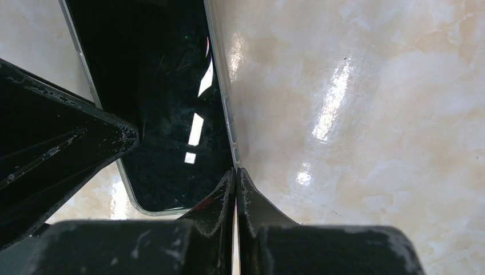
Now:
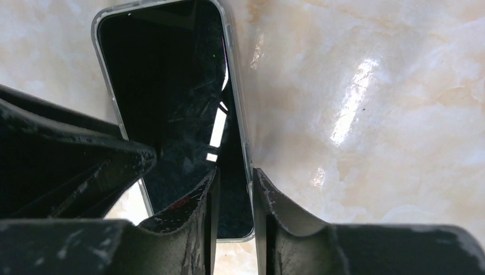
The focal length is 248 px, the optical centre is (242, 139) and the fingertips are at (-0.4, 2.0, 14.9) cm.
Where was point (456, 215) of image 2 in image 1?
[438, 166]
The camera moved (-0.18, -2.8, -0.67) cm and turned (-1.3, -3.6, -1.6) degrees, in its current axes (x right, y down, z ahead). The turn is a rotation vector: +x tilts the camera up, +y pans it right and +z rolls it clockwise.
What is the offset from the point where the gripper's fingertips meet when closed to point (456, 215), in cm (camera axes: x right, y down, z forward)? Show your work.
In image 1: (438, 166)
Lens distortion: small
Corrected for the turn = (438, 166) rotated by (1.3, 3.6, 1.6) degrees = (463, 168)
Parallax in y = 168 - 215 = -47 px
Pixels from centre = 168 - 139 = 29 px
Depth = (focal length × move down - pixels from centre × move ahead) / parallax = (248 × (-2.8) - 29 × (-0.67)) / (-47) = (-694.4 - (-19.43)) / (-47) = -674.97 / (-47) = 14.4 cm
Right of the camera ≈ 12.6 cm
Down from the camera ≈ 4.5 cm
From the fingertips = (right, down, depth) - fingertips = (12.6, 4.5, 14.4) - (-0.4, 2.0, 14.9) = (13.0, 2.5, -0.5) cm
If I closed now, would that point be between the fingertips? no
